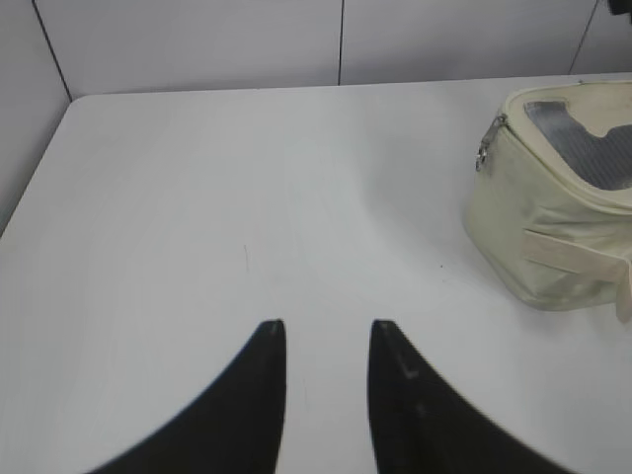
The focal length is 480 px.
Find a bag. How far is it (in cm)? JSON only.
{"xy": [547, 216], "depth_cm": 37.6}
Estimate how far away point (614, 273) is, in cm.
38.9
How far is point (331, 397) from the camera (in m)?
0.378
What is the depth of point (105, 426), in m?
0.364
